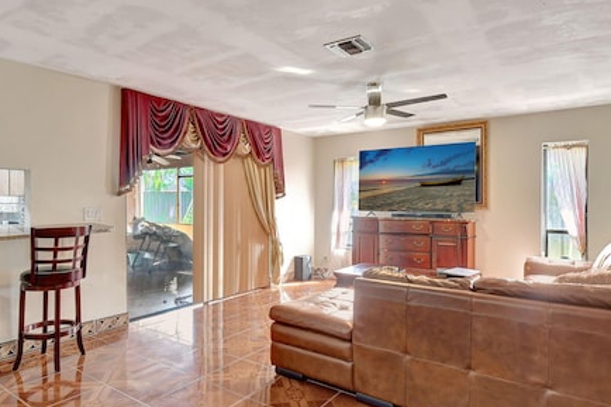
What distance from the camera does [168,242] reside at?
717 centimetres

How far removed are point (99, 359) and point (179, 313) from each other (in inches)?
57.4

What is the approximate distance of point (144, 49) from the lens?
10.2 ft

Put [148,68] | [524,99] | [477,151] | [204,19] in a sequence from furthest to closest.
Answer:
[477,151] → [524,99] → [148,68] → [204,19]

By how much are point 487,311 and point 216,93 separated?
338 cm

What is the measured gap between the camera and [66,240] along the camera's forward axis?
11.7ft

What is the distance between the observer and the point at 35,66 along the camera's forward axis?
3.44 meters

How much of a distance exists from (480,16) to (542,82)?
196 cm

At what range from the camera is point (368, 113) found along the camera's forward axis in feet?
13.4

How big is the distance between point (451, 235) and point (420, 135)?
1.64m

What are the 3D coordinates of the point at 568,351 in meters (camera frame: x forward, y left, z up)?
(2.14, -1.29, -0.73)

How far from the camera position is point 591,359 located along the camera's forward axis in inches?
82.2

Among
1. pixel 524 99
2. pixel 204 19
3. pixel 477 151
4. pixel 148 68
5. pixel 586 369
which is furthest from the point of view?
pixel 477 151

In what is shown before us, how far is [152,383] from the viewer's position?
2937 millimetres

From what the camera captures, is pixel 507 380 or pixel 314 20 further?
pixel 314 20

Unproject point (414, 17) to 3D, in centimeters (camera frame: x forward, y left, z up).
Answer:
(269, -70, 122)

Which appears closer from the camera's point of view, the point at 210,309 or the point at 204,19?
the point at 204,19

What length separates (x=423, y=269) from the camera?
18.6 ft

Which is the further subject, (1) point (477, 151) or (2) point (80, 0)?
(1) point (477, 151)

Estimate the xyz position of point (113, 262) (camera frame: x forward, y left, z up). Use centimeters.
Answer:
(414, 204, -62)

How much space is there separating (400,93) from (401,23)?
6.15 feet

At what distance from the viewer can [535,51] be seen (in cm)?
338

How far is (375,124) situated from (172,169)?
437 cm
